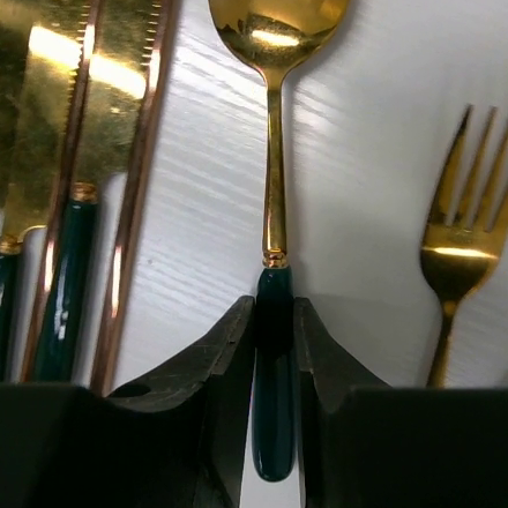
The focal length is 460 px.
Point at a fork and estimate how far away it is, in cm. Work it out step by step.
Pixel: (460, 249)
Endpoints: (425, 229), (500, 253)
Size in pixels = sqrt((500 - 425)**2 + (253 - 229)**2) = 79 px
Physical size ~ 2.3 cm
Depth = focal length * physical size / size in pixels = 460 * 2.3 / 79 = 13.4 cm
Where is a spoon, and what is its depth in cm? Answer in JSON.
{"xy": [273, 21], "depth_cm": 12.3}
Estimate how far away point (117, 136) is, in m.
0.142
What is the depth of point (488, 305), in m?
0.140
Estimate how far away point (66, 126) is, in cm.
14.4
